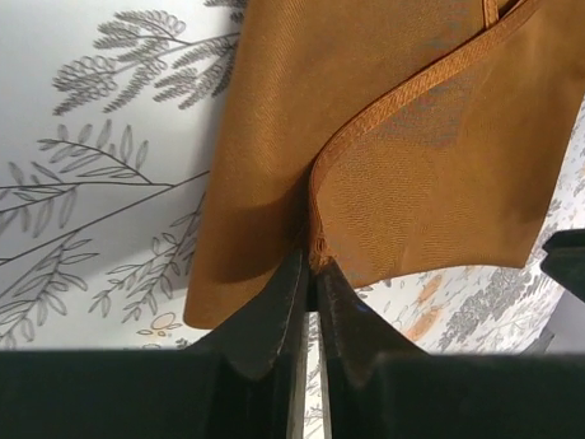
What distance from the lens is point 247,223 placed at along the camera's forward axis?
152 millimetres

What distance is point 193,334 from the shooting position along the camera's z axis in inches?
7.08

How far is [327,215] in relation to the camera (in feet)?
0.588

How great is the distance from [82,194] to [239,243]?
4.9 centimetres

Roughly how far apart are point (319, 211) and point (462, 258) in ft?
0.405

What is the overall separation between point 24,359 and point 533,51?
0.229 metres

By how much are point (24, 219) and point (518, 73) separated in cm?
19.7

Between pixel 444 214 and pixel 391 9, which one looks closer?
pixel 391 9

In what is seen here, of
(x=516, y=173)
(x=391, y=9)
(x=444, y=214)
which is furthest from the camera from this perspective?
(x=516, y=173)

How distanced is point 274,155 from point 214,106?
0.074ft

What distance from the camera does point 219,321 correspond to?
17.0 centimetres

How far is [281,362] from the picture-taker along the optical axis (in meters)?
0.070

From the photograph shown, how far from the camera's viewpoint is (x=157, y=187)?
13.5cm

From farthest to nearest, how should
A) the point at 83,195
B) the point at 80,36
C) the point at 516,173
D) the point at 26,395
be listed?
the point at 516,173 > the point at 83,195 > the point at 80,36 > the point at 26,395

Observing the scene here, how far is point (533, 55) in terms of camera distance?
0.211 metres

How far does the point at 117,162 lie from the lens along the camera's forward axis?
0.407 ft

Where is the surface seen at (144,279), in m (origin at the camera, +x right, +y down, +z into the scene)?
(-0.044, 0.018, 0.151)

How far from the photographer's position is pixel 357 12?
14.0 cm

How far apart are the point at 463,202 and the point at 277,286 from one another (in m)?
0.152

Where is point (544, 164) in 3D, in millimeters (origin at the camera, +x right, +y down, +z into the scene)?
(139, -30, 265)

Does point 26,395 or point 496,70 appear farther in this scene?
point 496,70

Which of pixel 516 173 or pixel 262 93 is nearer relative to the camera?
pixel 262 93

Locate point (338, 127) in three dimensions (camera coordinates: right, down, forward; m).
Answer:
(0.015, -0.030, 0.162)
